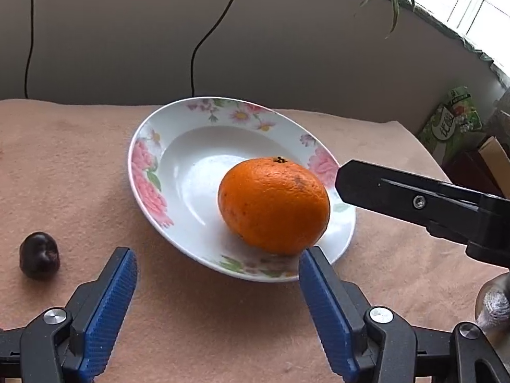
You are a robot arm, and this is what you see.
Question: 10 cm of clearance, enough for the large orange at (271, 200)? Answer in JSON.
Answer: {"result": true}

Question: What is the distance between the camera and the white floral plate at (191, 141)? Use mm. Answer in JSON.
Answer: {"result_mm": 266}

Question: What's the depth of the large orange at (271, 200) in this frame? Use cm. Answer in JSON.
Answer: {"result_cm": 18}

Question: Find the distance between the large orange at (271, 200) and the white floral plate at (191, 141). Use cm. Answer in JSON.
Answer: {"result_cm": 11}

